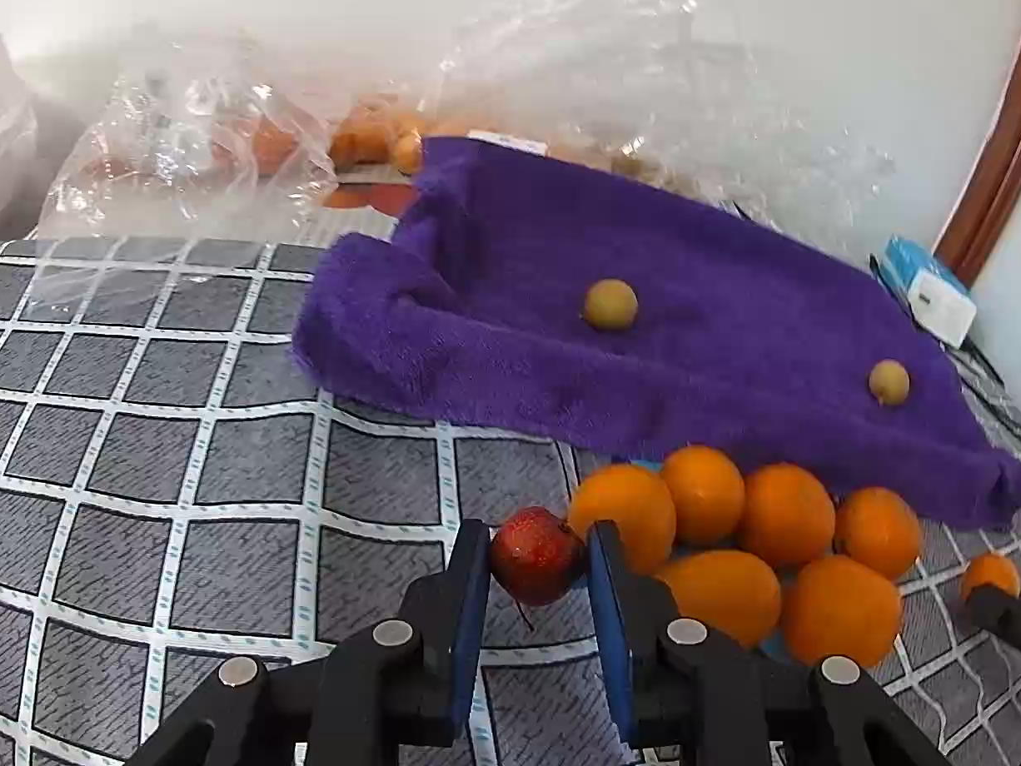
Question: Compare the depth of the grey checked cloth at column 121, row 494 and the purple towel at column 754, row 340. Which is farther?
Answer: The purple towel

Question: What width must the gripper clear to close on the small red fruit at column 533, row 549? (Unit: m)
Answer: 0.021m

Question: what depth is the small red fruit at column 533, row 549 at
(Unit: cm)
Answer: 10.8cm

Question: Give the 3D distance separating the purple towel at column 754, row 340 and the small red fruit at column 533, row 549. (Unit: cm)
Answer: 21.0cm

